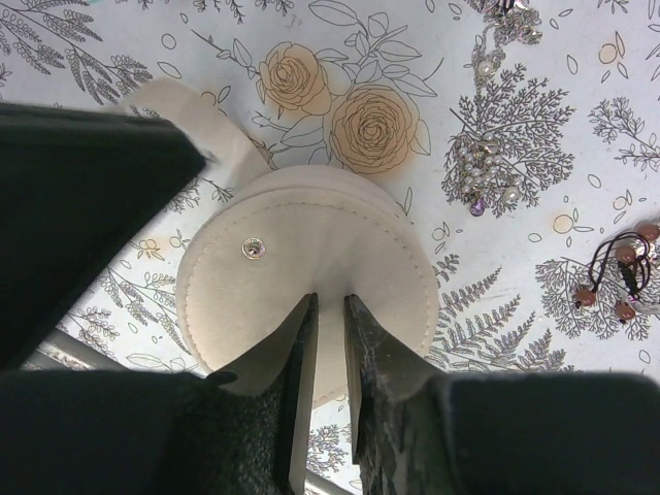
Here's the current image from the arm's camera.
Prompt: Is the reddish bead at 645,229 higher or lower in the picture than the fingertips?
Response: higher

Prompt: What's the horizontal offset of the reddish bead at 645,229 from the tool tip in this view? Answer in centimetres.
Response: right: 14.3 cm

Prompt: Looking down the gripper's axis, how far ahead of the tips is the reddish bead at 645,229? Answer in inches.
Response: 1.8 in

